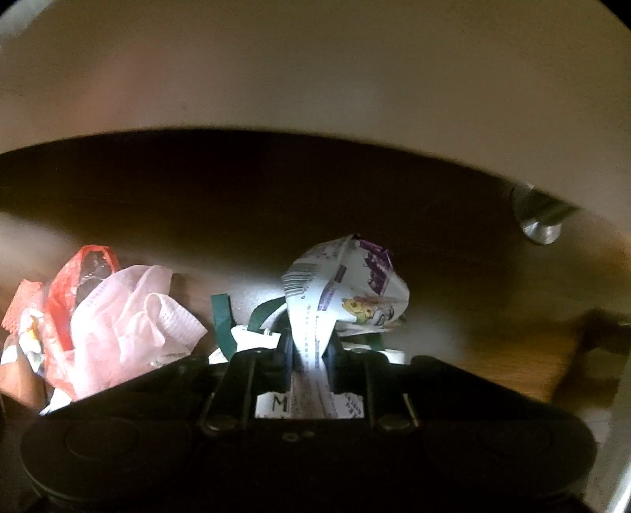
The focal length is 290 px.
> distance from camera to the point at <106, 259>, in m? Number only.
0.244
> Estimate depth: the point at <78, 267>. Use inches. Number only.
8.6
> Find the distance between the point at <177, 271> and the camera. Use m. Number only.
0.271
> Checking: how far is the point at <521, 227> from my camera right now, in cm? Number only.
25.7
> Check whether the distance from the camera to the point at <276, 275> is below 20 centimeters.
No
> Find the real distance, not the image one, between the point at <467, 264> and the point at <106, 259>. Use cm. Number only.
35.7
